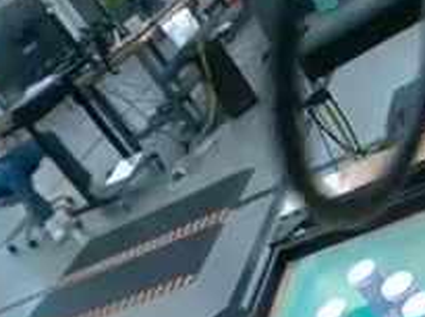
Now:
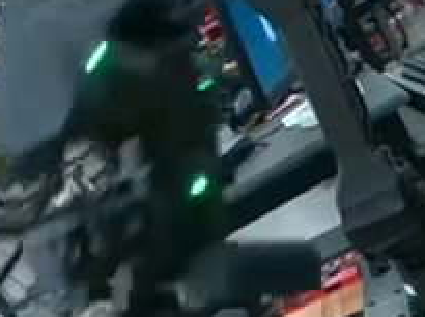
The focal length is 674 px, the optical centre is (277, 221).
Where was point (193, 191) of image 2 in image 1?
moved
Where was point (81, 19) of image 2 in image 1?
moved
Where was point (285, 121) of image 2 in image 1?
out of view
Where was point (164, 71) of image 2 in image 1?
moved
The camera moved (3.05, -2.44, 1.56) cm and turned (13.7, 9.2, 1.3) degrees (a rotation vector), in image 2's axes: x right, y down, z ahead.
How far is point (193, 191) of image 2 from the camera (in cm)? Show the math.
Match in image 1: it moved, so can't triangulate
Depth by eye ≈ 37.5 cm
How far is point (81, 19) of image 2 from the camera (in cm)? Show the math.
Match in image 1: it moved, so can't triangulate
Depth by eye ≈ 33.9 cm
